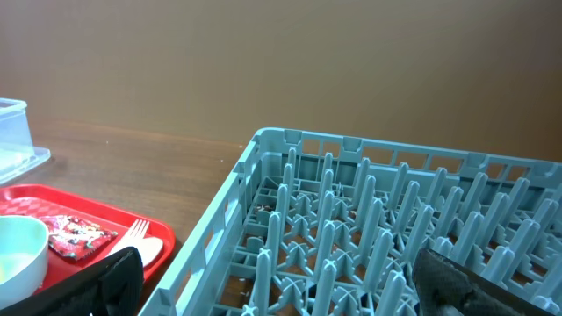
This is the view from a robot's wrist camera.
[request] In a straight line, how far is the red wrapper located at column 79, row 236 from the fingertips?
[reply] The red wrapper located at column 79, row 236 is 13.7 in away.
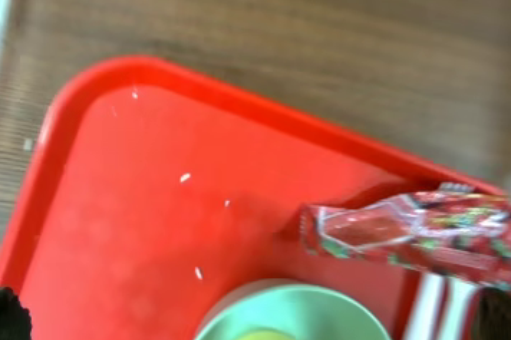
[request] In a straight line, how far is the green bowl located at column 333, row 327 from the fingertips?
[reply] The green bowl located at column 333, row 327 is 7.4 in away.
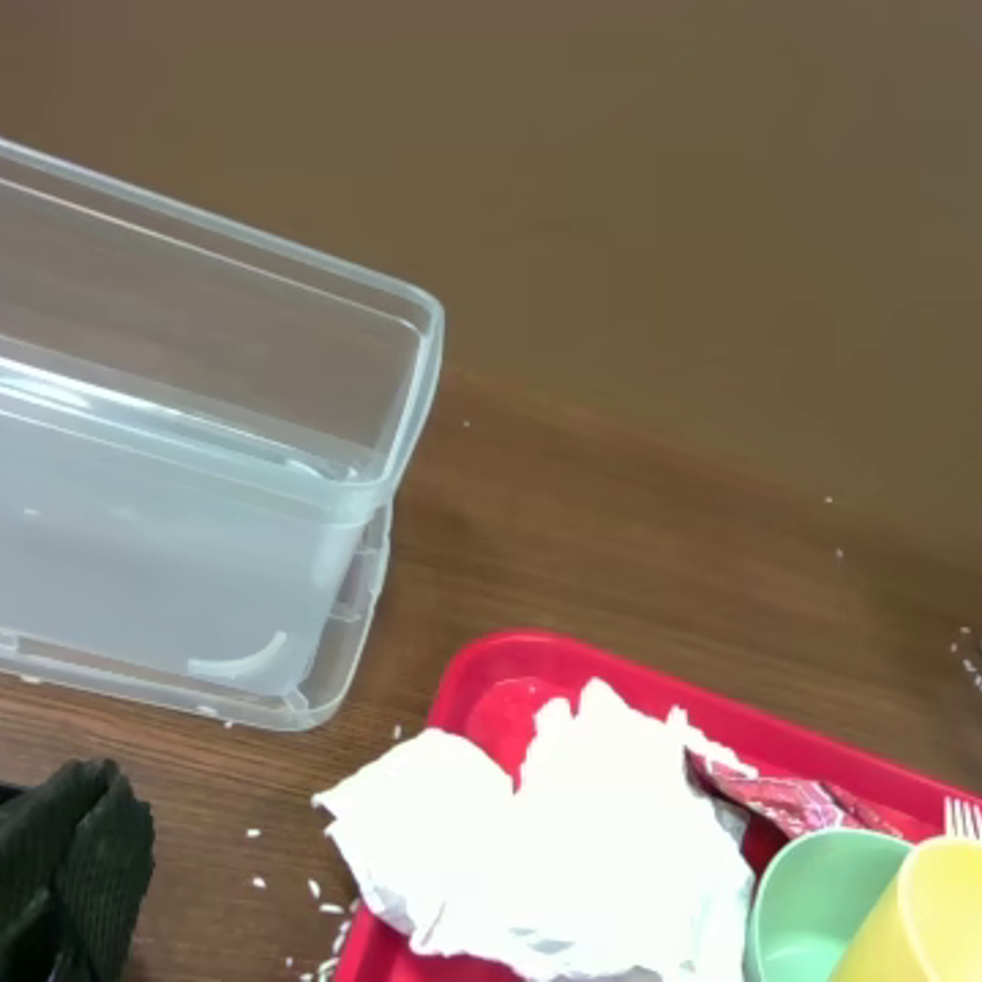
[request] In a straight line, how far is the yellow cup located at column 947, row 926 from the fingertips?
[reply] The yellow cup located at column 947, row 926 is 8.6 in away.
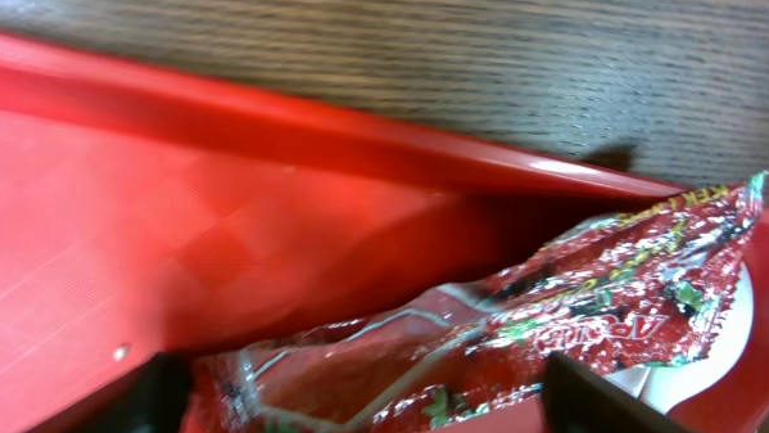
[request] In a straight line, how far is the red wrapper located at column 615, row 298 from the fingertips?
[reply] The red wrapper located at column 615, row 298 is 2.3 in away.
